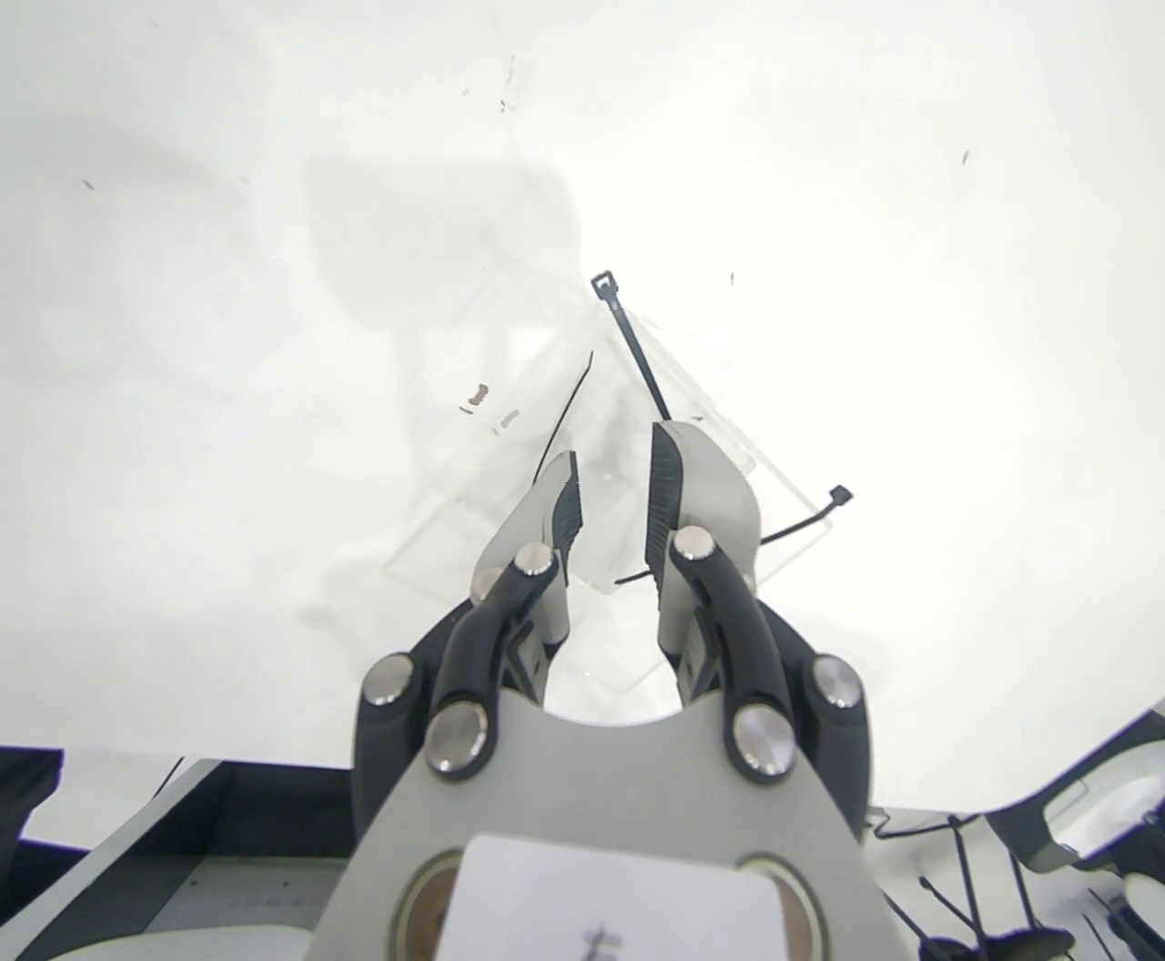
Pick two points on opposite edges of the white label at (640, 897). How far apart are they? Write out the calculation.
Actual size ≈ 3.6 cm
Opposite edges: (452, 897), (778, 897)
Size in the image = 778 − 452 = 326 px
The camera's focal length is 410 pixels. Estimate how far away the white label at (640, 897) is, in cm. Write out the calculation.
Depth = focal length × actual size / size in the image = 410 × 3.6 / 326 = 4.5 cm
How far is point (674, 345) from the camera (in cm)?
13.3
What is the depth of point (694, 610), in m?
0.079
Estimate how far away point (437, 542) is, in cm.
15.1
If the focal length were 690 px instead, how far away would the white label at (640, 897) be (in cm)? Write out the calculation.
Depth = focal length × actual size / size in the image = 690 × 3.6 / 326 = 7.6 cm
